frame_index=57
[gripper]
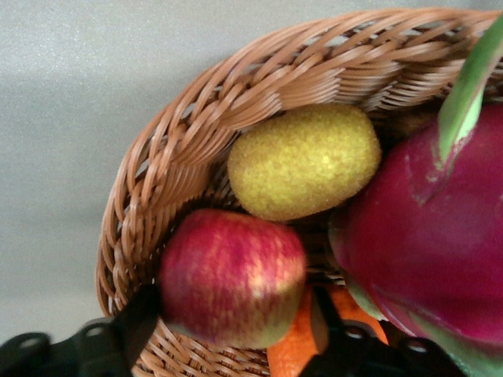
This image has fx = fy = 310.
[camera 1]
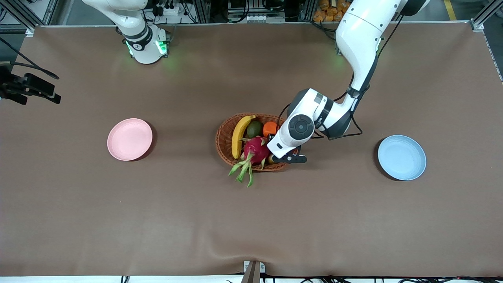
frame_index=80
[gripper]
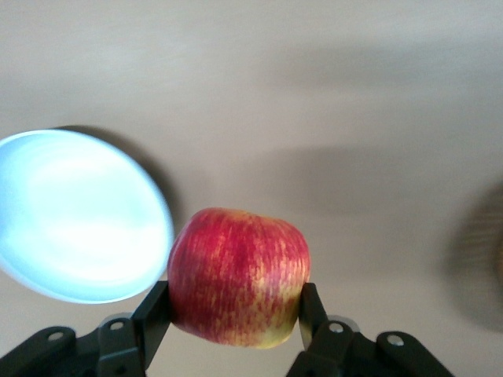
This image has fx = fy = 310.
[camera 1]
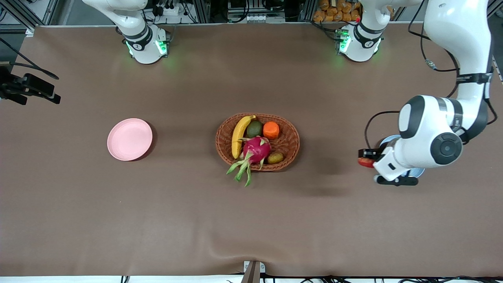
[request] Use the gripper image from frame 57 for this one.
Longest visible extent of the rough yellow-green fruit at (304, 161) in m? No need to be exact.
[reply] The real-world length of the rough yellow-green fruit at (304, 161) comes to approximately 0.06 meters.
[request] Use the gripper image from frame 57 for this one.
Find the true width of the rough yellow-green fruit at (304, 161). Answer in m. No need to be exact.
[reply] Measured across, the rough yellow-green fruit at (304, 161) comes to 0.04 meters.
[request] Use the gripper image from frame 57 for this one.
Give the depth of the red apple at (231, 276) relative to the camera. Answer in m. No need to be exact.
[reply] Judging by eye, the red apple at (231, 276) is 0.12 meters from the camera.
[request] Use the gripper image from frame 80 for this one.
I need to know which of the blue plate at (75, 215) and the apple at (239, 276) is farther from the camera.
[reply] Given the blue plate at (75, 215) and the apple at (239, 276), the farther one from the lens is the blue plate.
